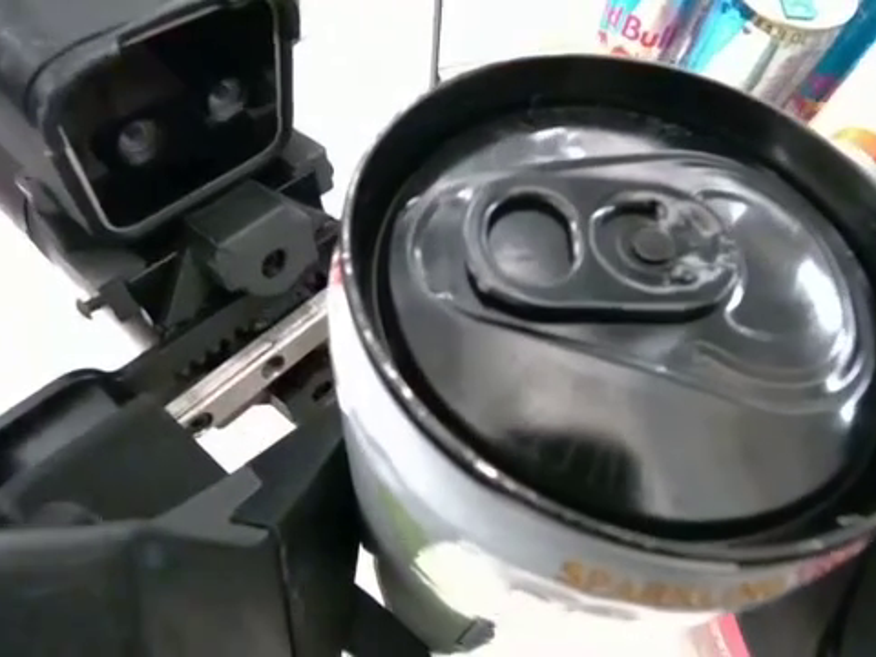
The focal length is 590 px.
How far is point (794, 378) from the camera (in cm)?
6.5
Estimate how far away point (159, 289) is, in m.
0.127
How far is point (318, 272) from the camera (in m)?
0.149
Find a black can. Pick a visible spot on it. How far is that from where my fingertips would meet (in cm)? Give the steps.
Where the fingertips would meet: at (535, 430), depth ≈ 10.9 cm
Black can: at (652, 389), depth ≈ 6.1 cm
Forward = object depth - fingertip depth = 6.1 - 10.9 = -4.8 cm
Right of the fingertips ≈ 0.7 cm
Down from the fingertips ≈ -1.2 cm
Straight-line distance = √(forward² + right² + down²) = √((-4.8)² + 0.7² + (-1.2)²) = 5.0 cm
